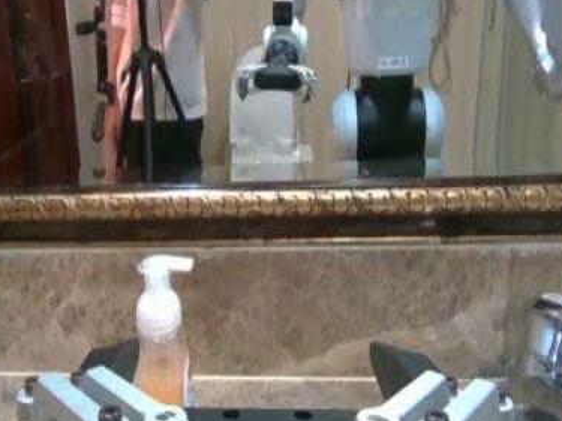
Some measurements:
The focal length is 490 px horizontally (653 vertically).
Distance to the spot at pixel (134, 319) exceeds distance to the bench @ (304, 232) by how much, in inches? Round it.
bench not found
